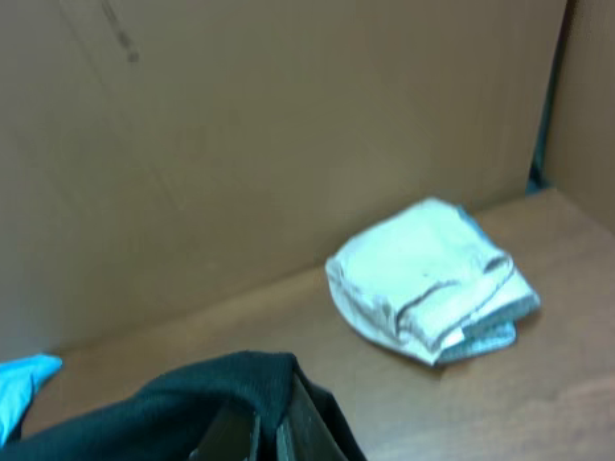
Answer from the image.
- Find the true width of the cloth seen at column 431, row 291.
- About 27.8 cm.
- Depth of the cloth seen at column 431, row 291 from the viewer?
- About 65.2 cm.
